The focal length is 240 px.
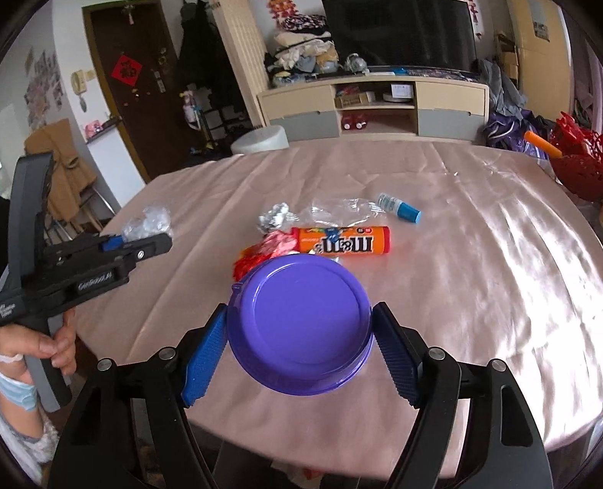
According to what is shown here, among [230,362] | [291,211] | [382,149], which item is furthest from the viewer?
[382,149]

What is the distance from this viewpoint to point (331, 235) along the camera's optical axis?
0.733ft

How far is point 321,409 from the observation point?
13.6 cm

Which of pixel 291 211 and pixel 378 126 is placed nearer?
pixel 291 211

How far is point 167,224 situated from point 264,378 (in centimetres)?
16.4

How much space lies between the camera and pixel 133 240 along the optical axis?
0.567ft

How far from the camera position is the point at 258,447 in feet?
0.399

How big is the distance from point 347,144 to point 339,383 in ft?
1.532

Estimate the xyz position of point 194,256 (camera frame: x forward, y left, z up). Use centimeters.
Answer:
(29.3, 14.3, -1.6)

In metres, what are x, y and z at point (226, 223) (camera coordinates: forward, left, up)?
(0.331, 0.110, 0.031)

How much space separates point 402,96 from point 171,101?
207.9 cm

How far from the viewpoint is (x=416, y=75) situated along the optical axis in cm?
98.8

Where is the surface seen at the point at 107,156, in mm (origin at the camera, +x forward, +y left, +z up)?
(1171, 1390, 638)

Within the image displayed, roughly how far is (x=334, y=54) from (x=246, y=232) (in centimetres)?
161.7

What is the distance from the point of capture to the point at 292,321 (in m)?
0.100

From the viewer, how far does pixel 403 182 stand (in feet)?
1.038

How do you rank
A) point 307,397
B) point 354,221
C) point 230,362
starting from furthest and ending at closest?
point 354,221, point 230,362, point 307,397

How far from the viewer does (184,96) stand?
164.9cm

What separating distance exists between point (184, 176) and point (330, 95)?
1105 millimetres

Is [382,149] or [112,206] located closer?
[382,149]

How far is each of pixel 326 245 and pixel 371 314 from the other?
0.122m

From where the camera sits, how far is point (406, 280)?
7.86 inches

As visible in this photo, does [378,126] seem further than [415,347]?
Yes
